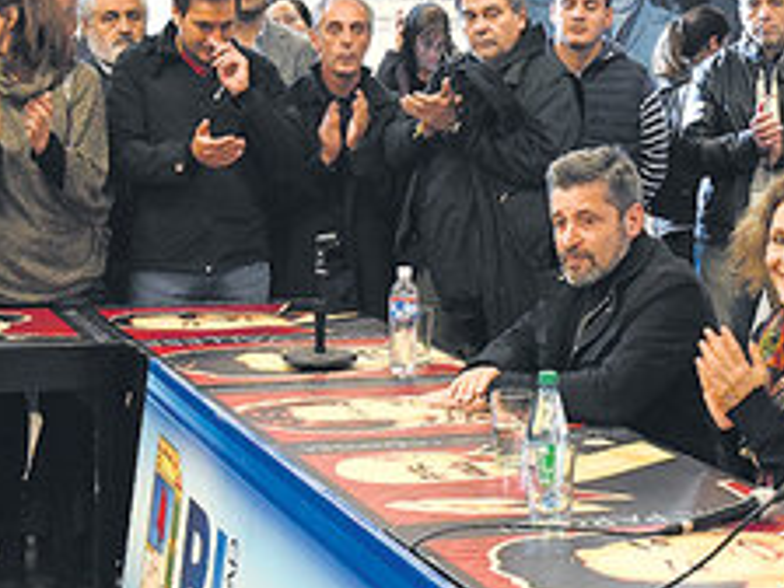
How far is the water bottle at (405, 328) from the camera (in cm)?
362.1
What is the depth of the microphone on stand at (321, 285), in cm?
367.1
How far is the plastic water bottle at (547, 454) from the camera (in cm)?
251.0
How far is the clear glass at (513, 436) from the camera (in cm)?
277.3
